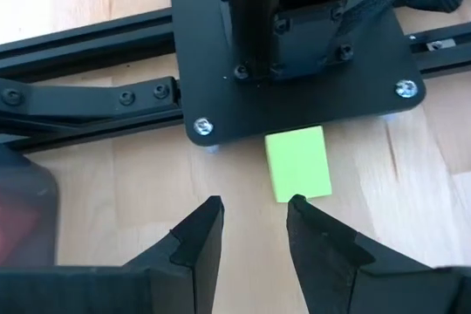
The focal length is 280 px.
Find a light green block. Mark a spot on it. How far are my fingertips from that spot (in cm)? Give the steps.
Where the fingertips would meet: at (249, 209), depth ≈ 11.0 cm
Light green block: at (298, 164), depth ≈ 14.8 cm
Forward = object depth - fingertip depth = 14.8 - 11.0 = 3.8 cm
Right of the fingertips ≈ 3.0 cm
Down from the fingertips ≈ -1.7 cm
Straight-line distance = √(forward² + right² + down²) = √(3.8² + 3.0² + (-1.7)²) = 5.1 cm
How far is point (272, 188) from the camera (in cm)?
15.5
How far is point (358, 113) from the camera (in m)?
0.15
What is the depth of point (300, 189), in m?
0.15
